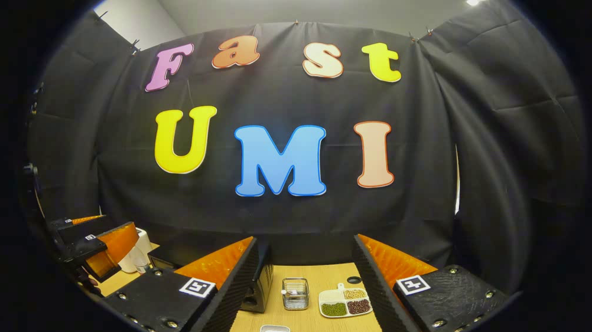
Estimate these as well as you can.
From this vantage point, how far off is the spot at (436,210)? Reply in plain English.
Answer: The distance from the camera to the spot at (436,210) is 62.0 cm.
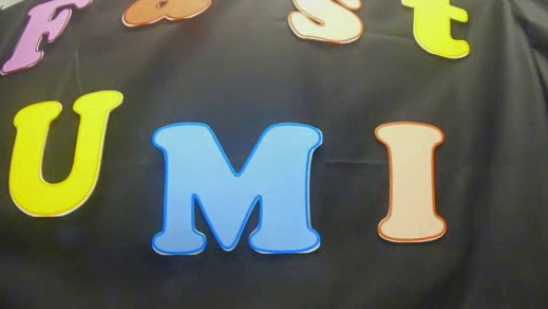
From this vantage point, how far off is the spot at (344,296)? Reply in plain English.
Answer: The distance from the camera to the spot at (344,296) is 61.2 cm.
